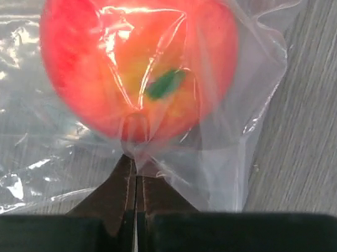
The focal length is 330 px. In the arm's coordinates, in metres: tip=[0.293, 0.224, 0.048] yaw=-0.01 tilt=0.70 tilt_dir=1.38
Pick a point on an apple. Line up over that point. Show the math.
Apple: at (139, 34)
Where the gripper would land: (127, 140)
Error right in the picture ≈ -0.003 m
Error up in the picture ≈ 0.054 m
Picture right, in the arm's axes = (cos(yaw), sin(yaw)) = (cos(-0.01), sin(-0.01)) = (1.000, -0.010)
Picture up, in the arm's axes = (-sin(yaw), cos(yaw)) = (0.010, 1.000)
Move = error right × picture right + error up × picture up = -0.003 × (1.000, -0.010) + 0.054 × (0.010, 1.000) = (-0.002, 0.054) m
New position = tip + move = (0.293, 0.224) + (-0.002, 0.054) = (0.291, 0.278) m
Length of the move = √((-0.002)² + 0.054²) = 0.054 m
Lined up before moving (within 0.02 m)? 0.054 ≥ 0.02, so no
